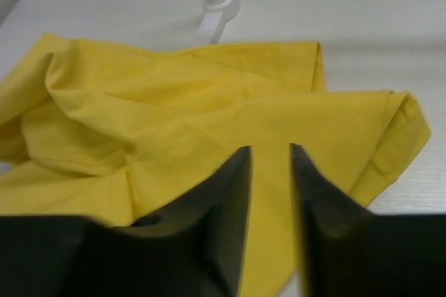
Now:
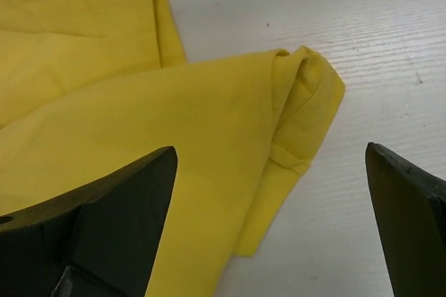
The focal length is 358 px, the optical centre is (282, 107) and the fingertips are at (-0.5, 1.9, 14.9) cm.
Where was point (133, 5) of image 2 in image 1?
[304, 64]
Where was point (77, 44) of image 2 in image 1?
[262, 80]
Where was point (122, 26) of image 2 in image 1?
[294, 73]
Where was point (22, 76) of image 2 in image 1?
[226, 90]
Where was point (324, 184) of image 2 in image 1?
[405, 194]
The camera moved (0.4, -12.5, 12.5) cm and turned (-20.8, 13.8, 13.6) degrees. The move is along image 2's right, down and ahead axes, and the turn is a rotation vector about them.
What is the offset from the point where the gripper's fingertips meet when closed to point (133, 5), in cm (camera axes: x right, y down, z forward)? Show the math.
Same point in image 1: (304, 64)
Lens distortion: small
With the camera's turn undone = (304, 64) rotated by (20.8, -13.8, -13.6) degrees = (185, -76)
Disparity in y = -76 - 5 = -81 px
Pixels from centre = -76 - 107 = -183 px
Depth = (focal length * move down - pixels from centre * move ahead) / disparity = (358 * (-12.5) - (-183) * 12.5) / (-81) = (-4475 - (-2287.5)) / (-81) = -2187.5 / (-81) = 27.0 cm
Right of the camera: about -11.4 cm
Down from the camera: about -7.8 cm
Offset = (right, down, depth) - fingertips = (-11.4, -7.8, 27.0) - (-0.5, 1.9, 14.9) = (-10.9, -9.7, 12.1) cm
If I closed now, would that point be between the fingertips? no
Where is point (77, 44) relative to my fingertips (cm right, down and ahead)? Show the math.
Same point in image 1: (262, 80)
Lens distortion: small
With the camera's turn undone = (262, 80) rotated by (20.8, -13.8, -13.6) degrees = (142, -47)
Disparity in y = -47 - 44 = -91 px
Pixels from centre = -47 - 107 = -154 px
Depth = (focal length * move down - pixels from centre * move ahead) / disparity = (358 * (-12.5) - (-154) * 12.5) / (-91) = (-4475 - (-1925)) / (-91) = -2550 / (-91) = 28.0 cm
Right of the camera: about -16.3 cm
Down from the camera: about -5.0 cm
Offset = (right, down, depth) - fingertips = (-16.3, -5.0, 28.0) - (-0.5, 1.9, 14.9) = (-15.8, -6.9, 13.1) cm
If I closed now, would that point be between the fingertips? no
